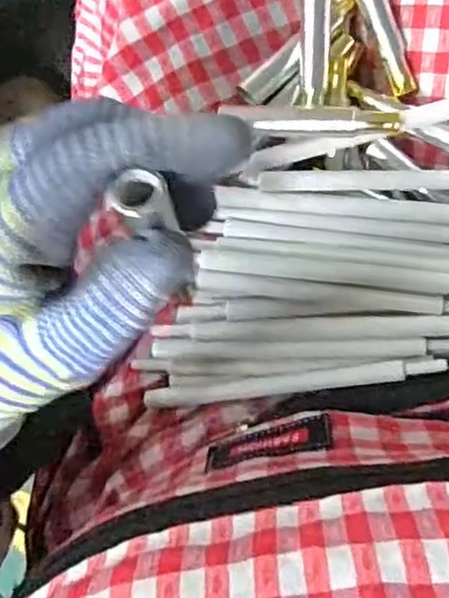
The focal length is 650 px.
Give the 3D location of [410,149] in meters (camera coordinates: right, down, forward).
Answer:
(0.100, -0.080, 0.333)

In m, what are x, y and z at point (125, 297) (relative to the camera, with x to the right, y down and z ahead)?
(-0.027, -0.001, 0.189)

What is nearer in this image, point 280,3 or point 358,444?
point 358,444

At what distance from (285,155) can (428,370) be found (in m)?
0.13

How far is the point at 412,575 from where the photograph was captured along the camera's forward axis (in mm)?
192

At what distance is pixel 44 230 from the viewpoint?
0.18 metres

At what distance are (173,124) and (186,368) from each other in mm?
187

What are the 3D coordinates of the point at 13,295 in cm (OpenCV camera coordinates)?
(-6.0, -0.2, 19.8)

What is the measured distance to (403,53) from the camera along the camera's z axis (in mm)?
311

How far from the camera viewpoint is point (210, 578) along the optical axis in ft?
0.67

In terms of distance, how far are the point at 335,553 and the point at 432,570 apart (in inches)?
1.10

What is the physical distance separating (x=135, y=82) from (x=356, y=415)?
20.0 cm

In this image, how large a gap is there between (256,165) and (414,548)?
0.19 m

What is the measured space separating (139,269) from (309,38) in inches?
6.90

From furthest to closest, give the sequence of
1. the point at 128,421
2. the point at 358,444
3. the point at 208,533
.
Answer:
1. the point at 128,421
2. the point at 358,444
3. the point at 208,533

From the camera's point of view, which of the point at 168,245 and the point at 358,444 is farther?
the point at 358,444

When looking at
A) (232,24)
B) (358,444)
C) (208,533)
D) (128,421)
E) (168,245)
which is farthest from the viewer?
(128,421)

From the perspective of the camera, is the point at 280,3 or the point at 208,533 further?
the point at 280,3

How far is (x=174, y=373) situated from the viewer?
0.35m

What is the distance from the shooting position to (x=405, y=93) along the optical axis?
0.32 m

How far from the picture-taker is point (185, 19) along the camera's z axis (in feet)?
1.03

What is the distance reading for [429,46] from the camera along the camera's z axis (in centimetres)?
30.4

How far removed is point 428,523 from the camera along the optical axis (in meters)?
0.21
